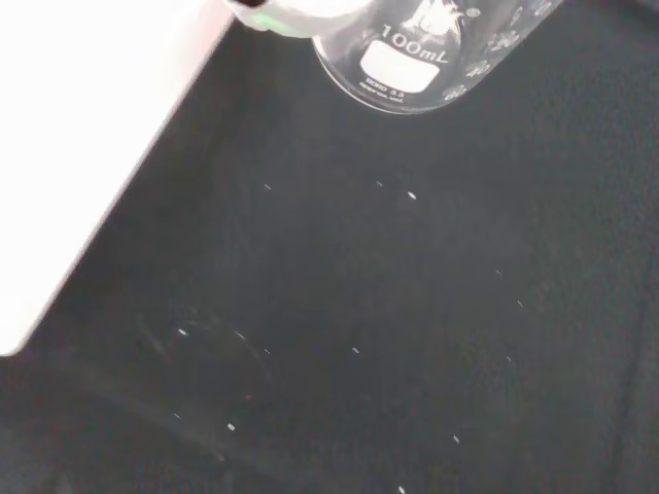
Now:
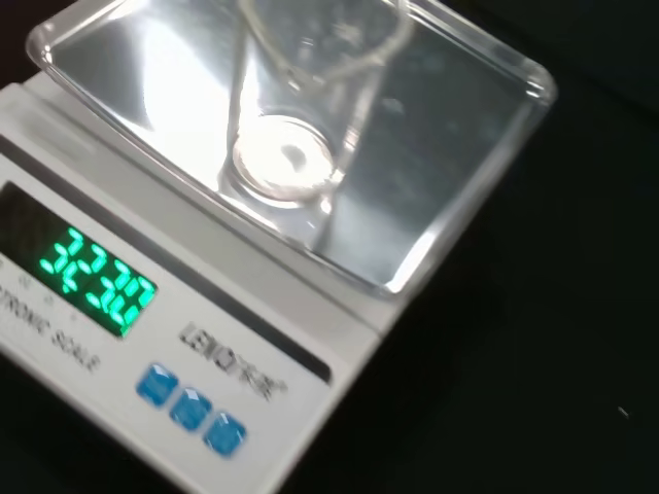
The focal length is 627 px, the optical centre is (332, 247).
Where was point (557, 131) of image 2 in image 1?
out of view
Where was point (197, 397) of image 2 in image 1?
out of view
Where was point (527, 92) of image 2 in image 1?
out of view
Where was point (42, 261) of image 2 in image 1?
out of view
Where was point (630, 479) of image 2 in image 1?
[418, 253]
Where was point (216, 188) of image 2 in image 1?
out of view
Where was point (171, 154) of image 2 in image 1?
out of view
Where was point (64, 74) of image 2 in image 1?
out of view
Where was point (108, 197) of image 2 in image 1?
out of view
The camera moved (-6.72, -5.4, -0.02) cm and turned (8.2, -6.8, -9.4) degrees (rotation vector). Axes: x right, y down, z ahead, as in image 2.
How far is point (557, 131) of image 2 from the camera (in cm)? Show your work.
Same point in image 1: out of view, so can't triangulate
Depth ≈ 39.4 cm
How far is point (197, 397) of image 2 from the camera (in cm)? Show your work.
Same point in image 1: out of view, so can't triangulate
Depth ≈ 24.4 cm
